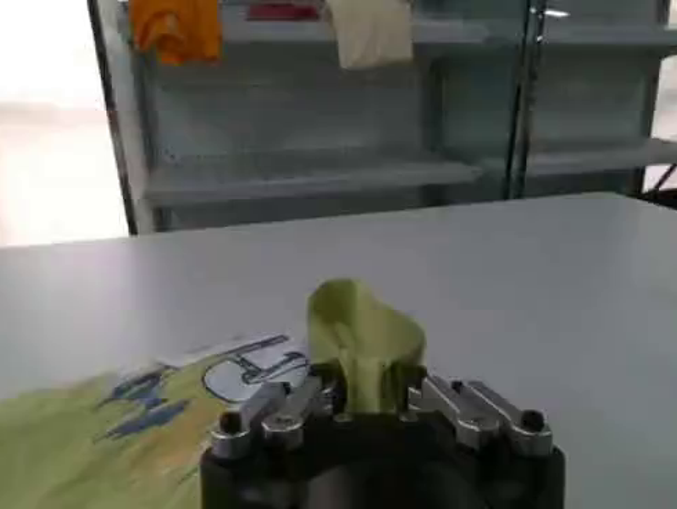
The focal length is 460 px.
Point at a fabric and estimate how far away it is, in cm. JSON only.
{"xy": [370, 21], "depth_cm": 107.5}
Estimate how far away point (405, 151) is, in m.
1.514
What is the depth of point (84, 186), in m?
1.559
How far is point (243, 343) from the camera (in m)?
0.339
